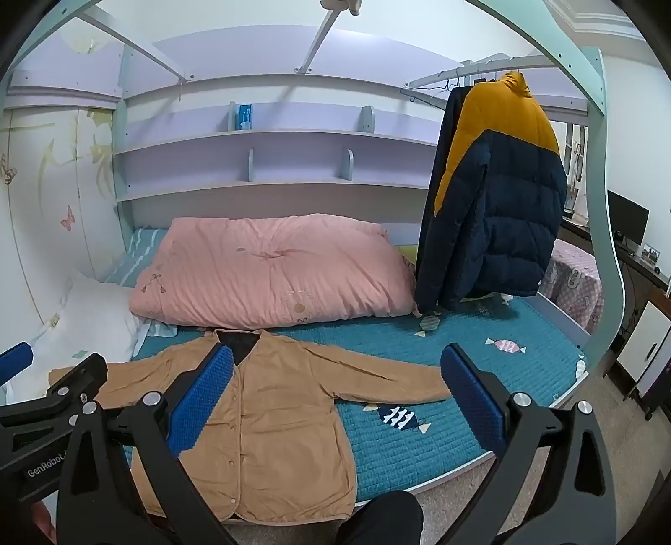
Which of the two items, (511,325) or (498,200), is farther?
(511,325)

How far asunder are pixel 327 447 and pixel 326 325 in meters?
0.433

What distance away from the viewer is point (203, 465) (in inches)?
14.16

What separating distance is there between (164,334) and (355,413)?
0.636 meters

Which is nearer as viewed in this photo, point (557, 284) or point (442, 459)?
point (442, 459)

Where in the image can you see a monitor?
(627, 218)

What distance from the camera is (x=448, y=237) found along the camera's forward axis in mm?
622

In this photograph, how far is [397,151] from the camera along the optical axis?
1202 mm

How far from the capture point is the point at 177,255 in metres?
0.750

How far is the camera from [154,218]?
1.085 m

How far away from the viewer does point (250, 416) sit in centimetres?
49.3

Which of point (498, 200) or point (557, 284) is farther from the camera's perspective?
point (557, 284)

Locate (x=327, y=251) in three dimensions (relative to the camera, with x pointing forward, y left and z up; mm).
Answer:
(813, 25, 71)

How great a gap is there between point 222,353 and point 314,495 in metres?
0.442

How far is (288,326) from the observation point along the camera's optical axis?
0.783 meters

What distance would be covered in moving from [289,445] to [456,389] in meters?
0.478

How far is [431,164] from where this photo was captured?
126.9 centimetres

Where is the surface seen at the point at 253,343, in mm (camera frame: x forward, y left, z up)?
(714, 239, -203)
